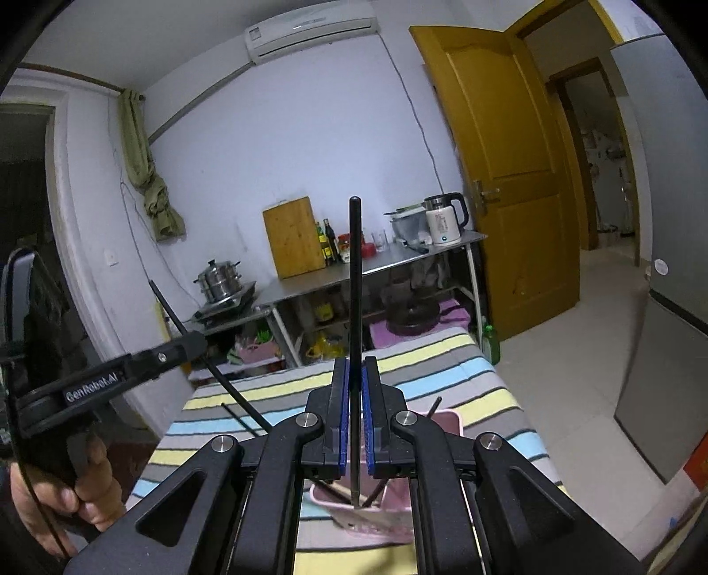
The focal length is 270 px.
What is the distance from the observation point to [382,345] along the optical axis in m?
1.37

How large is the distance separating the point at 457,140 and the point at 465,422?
1.30m

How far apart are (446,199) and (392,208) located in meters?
0.47

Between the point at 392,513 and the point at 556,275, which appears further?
the point at 556,275

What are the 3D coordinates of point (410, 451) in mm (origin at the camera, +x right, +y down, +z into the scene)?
(17, 46, 69)

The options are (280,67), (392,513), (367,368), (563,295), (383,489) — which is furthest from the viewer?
(563,295)

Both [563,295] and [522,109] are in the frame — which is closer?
[522,109]

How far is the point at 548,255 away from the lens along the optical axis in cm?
135.3

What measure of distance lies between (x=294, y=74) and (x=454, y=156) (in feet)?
3.80

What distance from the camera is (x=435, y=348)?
573mm

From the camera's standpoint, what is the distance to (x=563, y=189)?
1.22m

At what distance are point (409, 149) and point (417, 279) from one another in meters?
0.81

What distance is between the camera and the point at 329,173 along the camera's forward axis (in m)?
1.51

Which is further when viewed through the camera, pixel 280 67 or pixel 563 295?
pixel 563 295

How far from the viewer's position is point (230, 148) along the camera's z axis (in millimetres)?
1418

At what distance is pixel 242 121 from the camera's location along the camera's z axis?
1.36 metres

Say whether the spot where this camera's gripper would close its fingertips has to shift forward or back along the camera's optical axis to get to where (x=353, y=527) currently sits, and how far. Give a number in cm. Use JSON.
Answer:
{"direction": "forward", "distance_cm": 9.9}

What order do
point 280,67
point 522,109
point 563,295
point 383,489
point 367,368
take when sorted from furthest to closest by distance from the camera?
point 563,295 → point 280,67 → point 522,109 → point 383,489 → point 367,368

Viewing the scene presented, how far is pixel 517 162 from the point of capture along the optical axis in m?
1.17

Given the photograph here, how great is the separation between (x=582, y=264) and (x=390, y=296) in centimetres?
206.5

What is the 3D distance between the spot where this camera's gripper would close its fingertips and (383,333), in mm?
1368

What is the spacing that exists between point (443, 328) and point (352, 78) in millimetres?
1585

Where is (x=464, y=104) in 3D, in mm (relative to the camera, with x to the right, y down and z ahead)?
(582, -991, 1058)

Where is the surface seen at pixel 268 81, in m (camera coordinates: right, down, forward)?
(-0.532, -1.375, 1.276)

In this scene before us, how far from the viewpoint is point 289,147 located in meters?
1.45

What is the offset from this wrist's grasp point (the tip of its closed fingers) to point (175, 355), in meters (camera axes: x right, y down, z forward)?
(-0.114, 0.002, 0.016)

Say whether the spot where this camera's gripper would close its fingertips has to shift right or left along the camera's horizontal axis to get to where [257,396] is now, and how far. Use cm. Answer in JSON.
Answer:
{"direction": "left", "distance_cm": 22.8}
